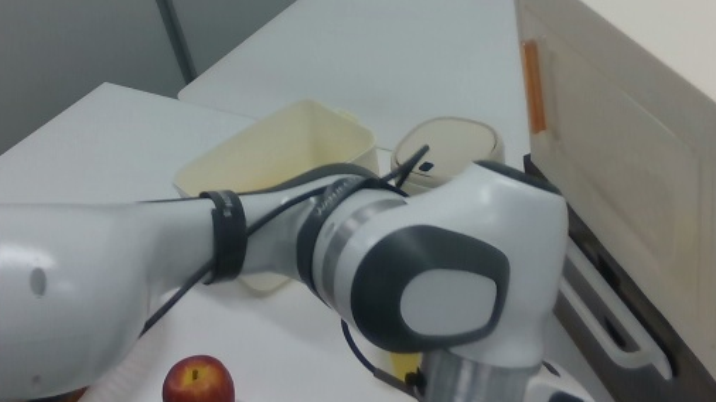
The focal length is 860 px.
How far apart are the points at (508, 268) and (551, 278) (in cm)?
4.0
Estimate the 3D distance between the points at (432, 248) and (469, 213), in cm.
4.4
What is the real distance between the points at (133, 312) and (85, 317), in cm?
3.5
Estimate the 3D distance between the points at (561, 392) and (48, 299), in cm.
37.6
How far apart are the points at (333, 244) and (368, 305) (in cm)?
5.4
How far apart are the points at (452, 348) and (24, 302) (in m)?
0.308
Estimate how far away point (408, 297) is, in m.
0.539
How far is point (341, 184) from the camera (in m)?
0.632
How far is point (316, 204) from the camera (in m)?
0.624
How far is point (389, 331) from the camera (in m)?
0.547
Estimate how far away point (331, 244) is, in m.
0.582
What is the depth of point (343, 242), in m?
0.572
